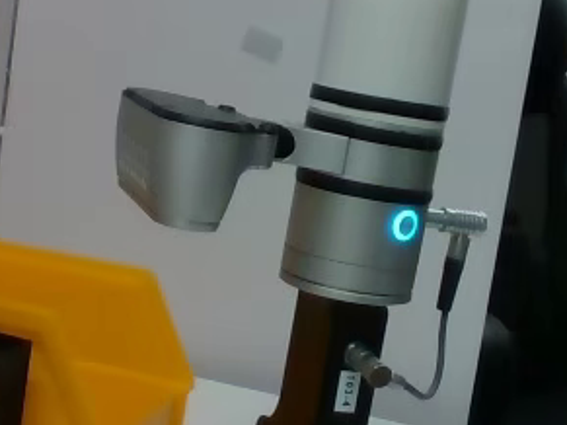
How far is it from pixel (94, 63) over to pixel (197, 309), in mm?
208 mm.
how far away is pixel (472, 207) from the camera in this shot
I need it in mm.
890 mm.
For pixel (94, 63) and pixel (550, 231), which is farther from the camera?
Pixel (550, 231).
Range to pixel (197, 309), in mm?
936 mm.
For my depth test, please say which of pixel (113, 139) and pixel (14, 285) is the farther object.
Pixel (113, 139).
What distance is there between pixel (550, 231) and pixel (472, 207), in mm?
1150 mm.
